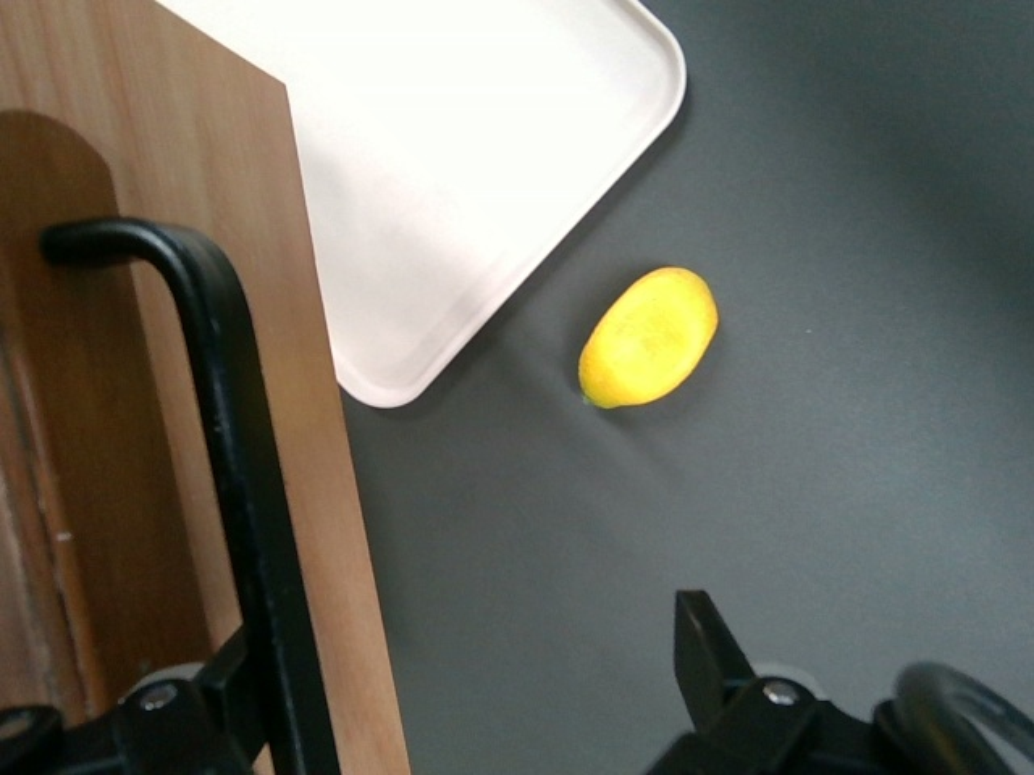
- Quick question, how long is the yellow lemon @ (651, 335)? In cm, please. Return JSON.
- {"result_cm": 8.8}
- I'm wondering whether the yellow lemon @ (651, 335) is less wide than 8 centimeters. Return JSON.
- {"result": true}
- Q: distance between the beige tray @ (469, 146) and the handle @ (244, 483)? In cm, please. Return JSON.
- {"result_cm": 29.7}
- Compare the depth of the beige tray @ (469, 146) and the handle @ (244, 483). Which is farther? Return JSON.
- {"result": "beige tray"}
